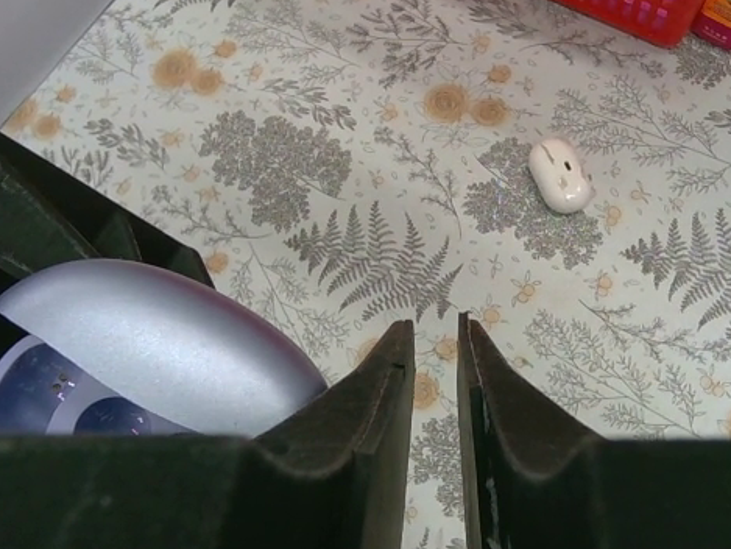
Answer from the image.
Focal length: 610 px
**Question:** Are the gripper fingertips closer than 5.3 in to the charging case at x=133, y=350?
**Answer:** Yes.

